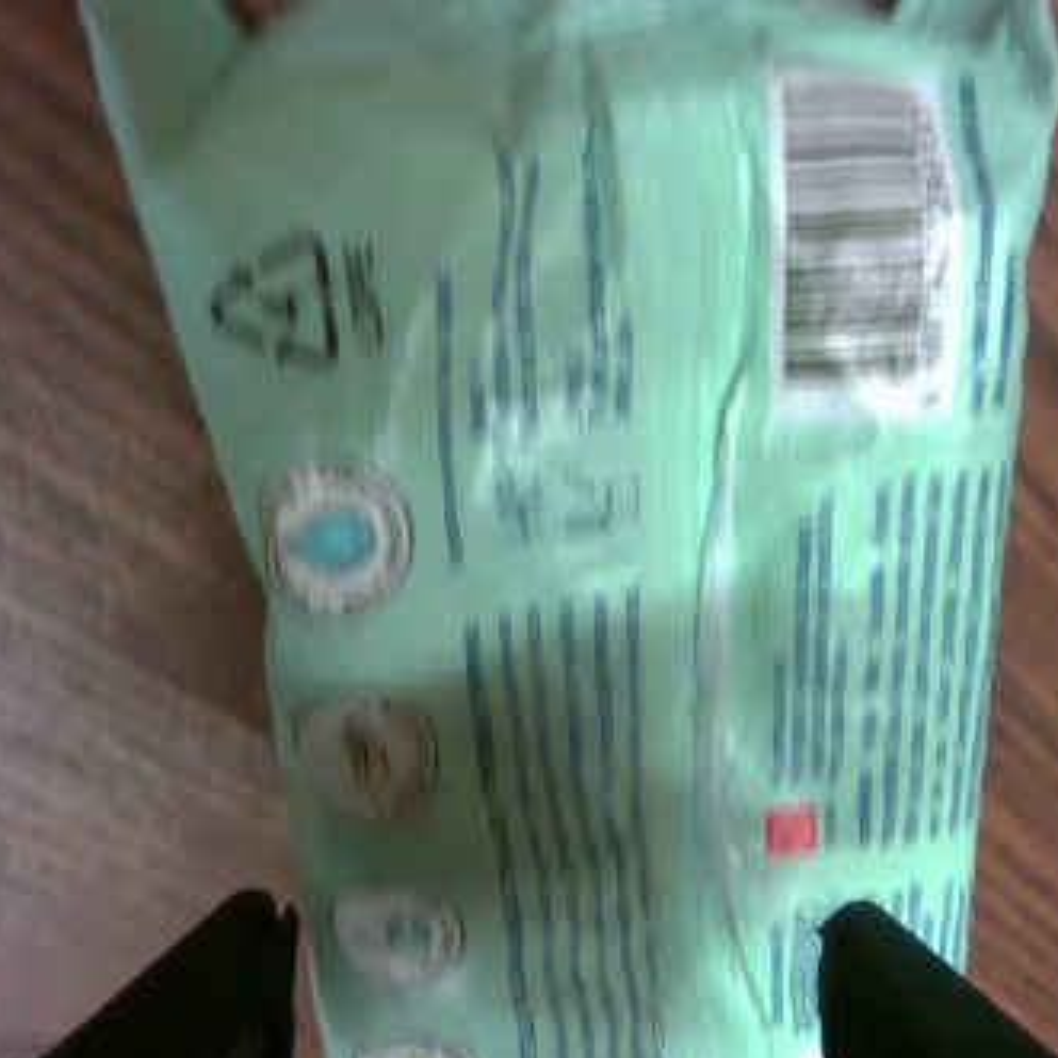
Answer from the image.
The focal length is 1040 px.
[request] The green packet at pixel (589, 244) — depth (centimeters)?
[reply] Approx. 8 centimeters
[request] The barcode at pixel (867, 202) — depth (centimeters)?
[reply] Approx. 8 centimeters
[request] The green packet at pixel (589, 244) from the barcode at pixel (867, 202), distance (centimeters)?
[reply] Approx. 2 centimeters
